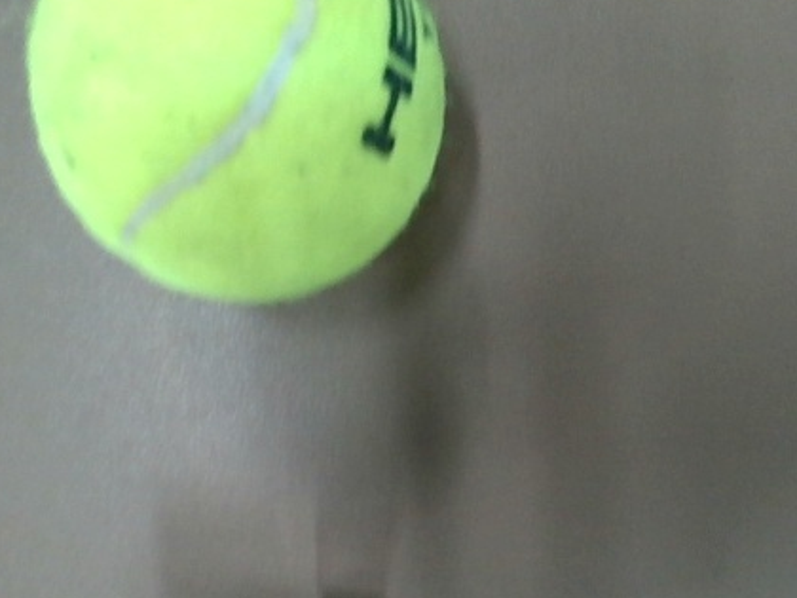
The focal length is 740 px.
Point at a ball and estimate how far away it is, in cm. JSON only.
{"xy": [234, 67], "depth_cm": 9.3}
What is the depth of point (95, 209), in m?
0.10
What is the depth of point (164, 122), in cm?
9.5
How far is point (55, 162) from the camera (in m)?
0.10
